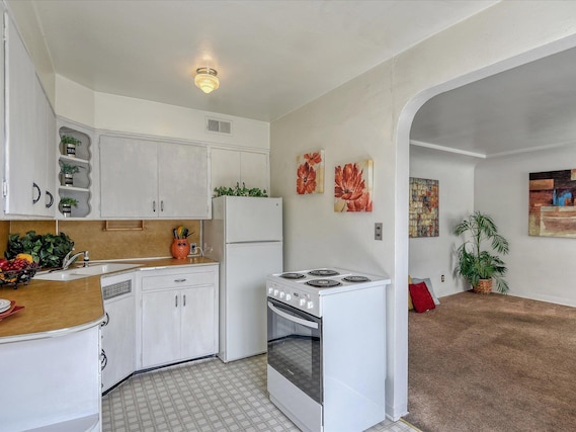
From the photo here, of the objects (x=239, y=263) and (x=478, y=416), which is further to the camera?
(x=239, y=263)

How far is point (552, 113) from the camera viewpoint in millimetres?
3547

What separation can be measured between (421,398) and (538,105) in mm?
3055

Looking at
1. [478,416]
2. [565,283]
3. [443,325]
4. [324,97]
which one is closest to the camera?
[478,416]

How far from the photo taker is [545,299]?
17.4 feet

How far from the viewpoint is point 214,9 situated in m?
1.85

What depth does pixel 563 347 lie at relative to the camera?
3.48 metres

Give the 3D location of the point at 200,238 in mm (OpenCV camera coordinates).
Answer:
(-1034, 265, 3783)

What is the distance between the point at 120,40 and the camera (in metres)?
2.17

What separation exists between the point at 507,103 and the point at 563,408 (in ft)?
8.81

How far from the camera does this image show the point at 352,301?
6.95 ft

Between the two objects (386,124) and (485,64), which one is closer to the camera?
(485,64)

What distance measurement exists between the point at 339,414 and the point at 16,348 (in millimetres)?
1753

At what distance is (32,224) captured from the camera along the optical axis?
8.85 ft

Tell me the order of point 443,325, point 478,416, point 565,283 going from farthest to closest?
point 565,283 > point 443,325 > point 478,416

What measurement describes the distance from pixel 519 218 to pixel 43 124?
21.9ft

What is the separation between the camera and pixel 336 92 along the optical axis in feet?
9.52

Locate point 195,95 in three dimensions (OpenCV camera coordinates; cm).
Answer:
(-90, -117, 311)

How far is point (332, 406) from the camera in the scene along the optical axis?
78.4 inches

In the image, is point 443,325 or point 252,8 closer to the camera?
point 252,8

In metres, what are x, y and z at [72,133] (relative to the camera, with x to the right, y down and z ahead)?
(-1.95, -0.75, 2.88)

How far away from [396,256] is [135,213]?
8.22 feet

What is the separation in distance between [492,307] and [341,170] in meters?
4.00
